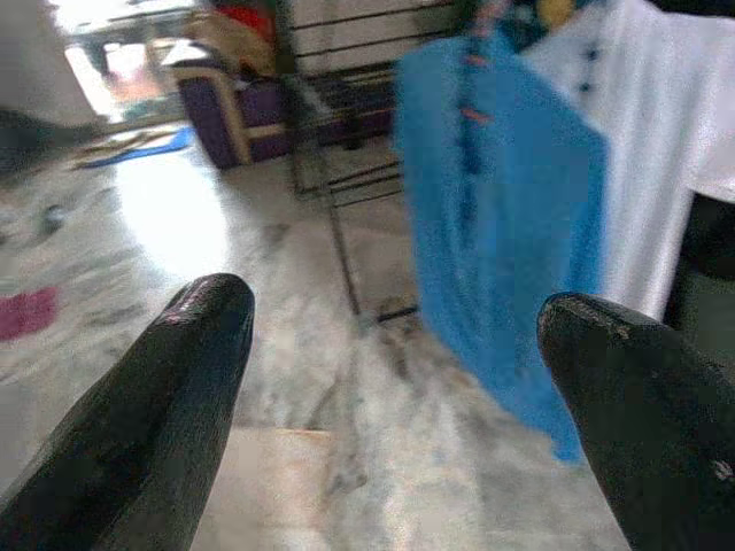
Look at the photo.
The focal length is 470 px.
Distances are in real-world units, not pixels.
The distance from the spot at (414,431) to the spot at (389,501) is 0.152m.
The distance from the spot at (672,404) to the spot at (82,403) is 0.080m.
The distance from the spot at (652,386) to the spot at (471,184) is 0.615m.
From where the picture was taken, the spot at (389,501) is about 0.859m away.
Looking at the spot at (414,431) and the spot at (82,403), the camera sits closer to the spot at (82,403).
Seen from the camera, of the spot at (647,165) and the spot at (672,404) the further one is the spot at (647,165).
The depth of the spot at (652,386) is 0.067m.
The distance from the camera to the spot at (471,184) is 0.658m.
